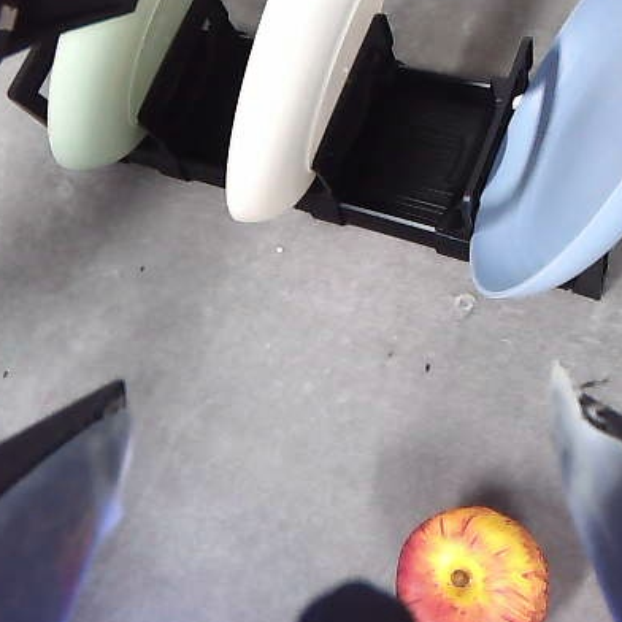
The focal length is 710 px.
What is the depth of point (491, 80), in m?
0.463
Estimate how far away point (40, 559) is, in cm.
9.9
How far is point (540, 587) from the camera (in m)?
0.323
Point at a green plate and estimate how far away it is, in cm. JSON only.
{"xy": [129, 27], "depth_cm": 39.6}
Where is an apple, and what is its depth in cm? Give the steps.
Pixel: (475, 576)
Endpoints: (397, 575), (548, 575)
Apparent span = 548 - 397 = 151 px
Physical span ≈ 6.9 cm
Depth = focal length * physical span / apparent span = 710 * 6.9 / 151 = 32.4 cm
